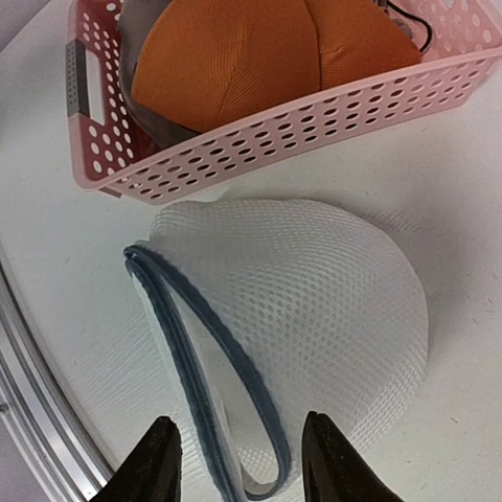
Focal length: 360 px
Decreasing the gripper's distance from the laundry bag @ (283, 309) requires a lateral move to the right.
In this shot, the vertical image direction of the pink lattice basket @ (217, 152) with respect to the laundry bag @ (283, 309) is up.
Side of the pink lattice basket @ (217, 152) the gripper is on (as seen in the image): right
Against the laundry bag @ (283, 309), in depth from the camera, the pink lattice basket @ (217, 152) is farther.
